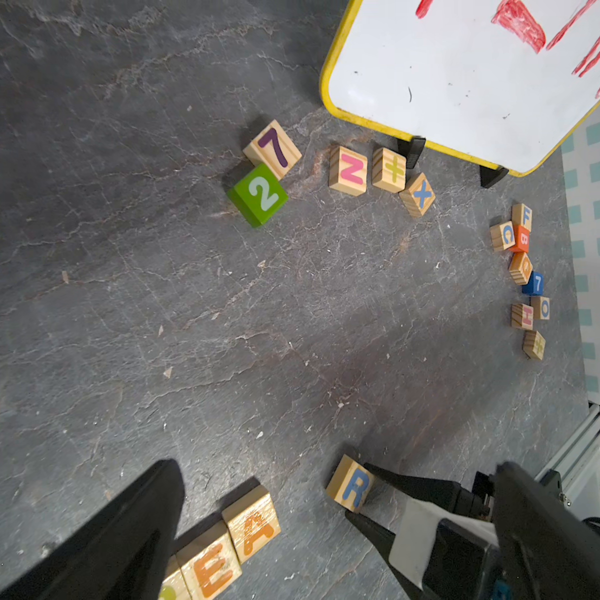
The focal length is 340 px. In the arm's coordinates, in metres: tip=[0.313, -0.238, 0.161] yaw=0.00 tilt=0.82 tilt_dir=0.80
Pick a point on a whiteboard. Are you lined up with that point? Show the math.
Whiteboard: at (445, 78)
Going straight down, the gripper lands at: (195, 393)
Offset right in the picture ≈ 0.169 m
Offset up in the picture ≈ 0.226 m
Picture right, in the arm's axes = (cos(yaw), sin(yaw)) = (cos(0.00), sin(0.00)) = (1.000, 0.000)
Picture up, in the arm's axes = (-sin(yaw), cos(yaw)) = (0.000, 1.000)
Move = offset right × picture right + offset up × picture up = 0.169 × (1.000, 0.000) + 0.226 × (0.000, 1.000) = (0.169, 0.226) m
Target = tip + move = (0.313, -0.238) + (0.169, 0.226) = (0.482, -0.012) m
Distance to move = √(0.169² + 0.226²) = 0.282 m
Lined up (within 0.02 m)? 0.282 ≥ 0.02, so no
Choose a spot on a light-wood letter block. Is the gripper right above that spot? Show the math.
Light-wood letter block: at (208, 561)
Going straight down, the gripper lands at: (195, 393)
Offset right in the picture ≈ 0.007 m
Offset up in the picture ≈ -0.092 m
Picture right, in the arm's axes = (cos(yaw), sin(yaw)) = (cos(0.00), sin(0.00)) = (1.000, 0.000)
Picture up, in the arm's axes = (-sin(yaw), cos(yaw)) = (0.000, 1.000)
Move = offset right × picture right + offset up × picture up = 0.007 × (1.000, 0.000) + (-0.092) × (0.000, 1.000) = (0.007, -0.092) m
Target = tip + move = (0.313, -0.238) + (0.007, -0.092) = (0.320, -0.330) m
Distance to move = √(0.007² + (-0.092)²) = 0.092 m
Lined up (within 0.02 m)? 0.092 ≥ 0.02, so no
